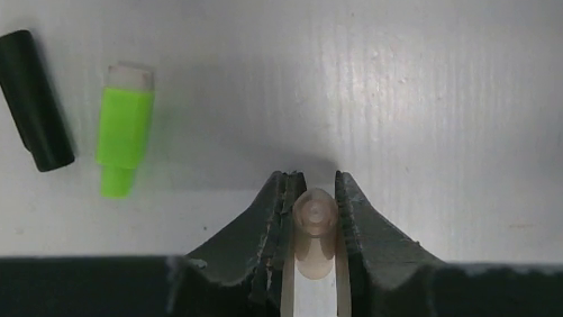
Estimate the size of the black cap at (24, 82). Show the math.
Real size ~ 4.1 cm
Edges: (7, 35), (55, 169)
Apparent size = sqrt((55 - 7)**2 + (169 - 35)**2) = 142 px
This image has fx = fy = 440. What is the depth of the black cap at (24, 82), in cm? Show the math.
Depth = focal length * real size / apparent size = 440 * 4.1 / 142 = 12.7 cm
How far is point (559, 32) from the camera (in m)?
0.155
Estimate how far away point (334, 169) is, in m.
0.154
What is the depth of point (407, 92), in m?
0.152
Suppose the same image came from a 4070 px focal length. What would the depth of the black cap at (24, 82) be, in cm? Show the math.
Depth = focal length * real size / apparent size = 4070 * 4.1 / 142 = 117.5 cm
